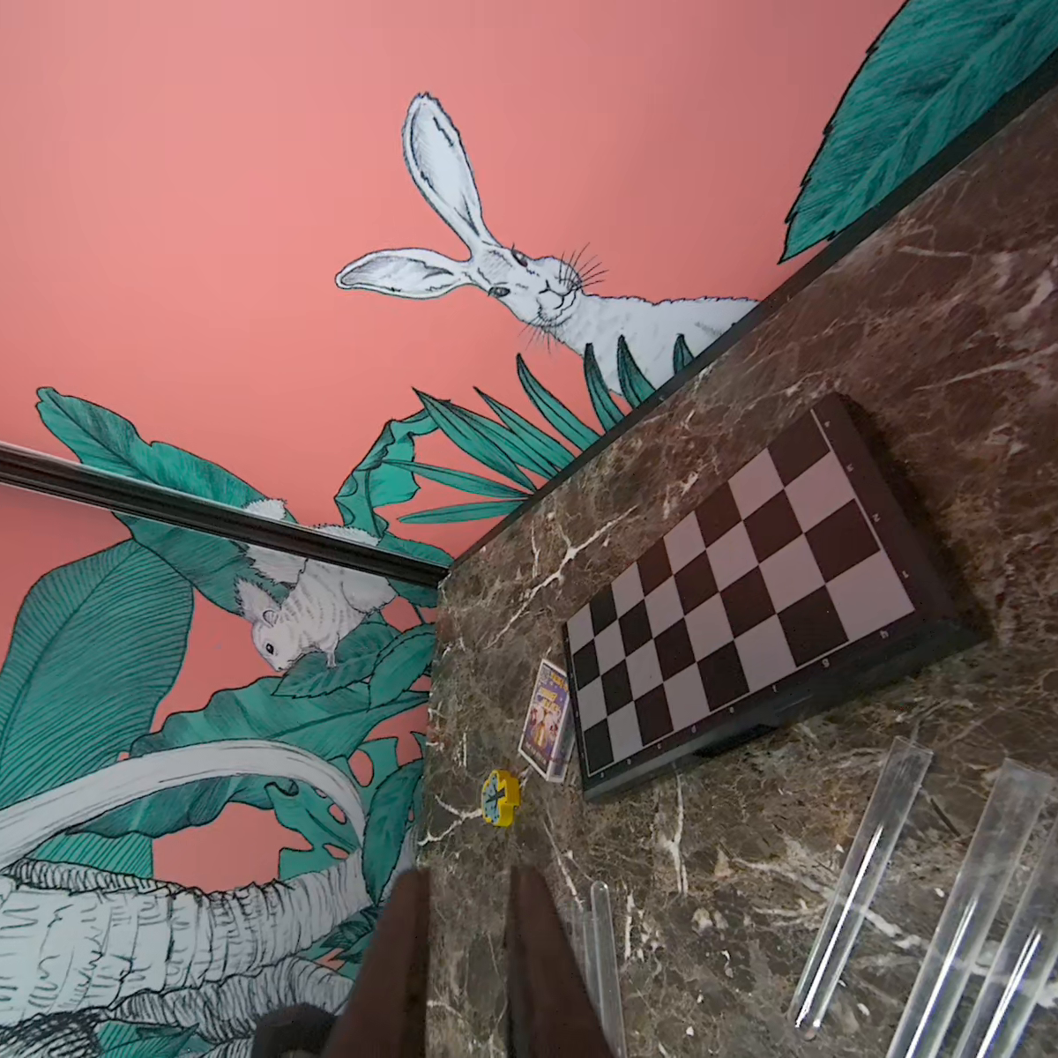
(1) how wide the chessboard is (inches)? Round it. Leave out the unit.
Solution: 6
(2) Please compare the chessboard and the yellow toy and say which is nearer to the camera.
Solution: chessboard
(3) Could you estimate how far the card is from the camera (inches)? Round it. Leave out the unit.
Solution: 21
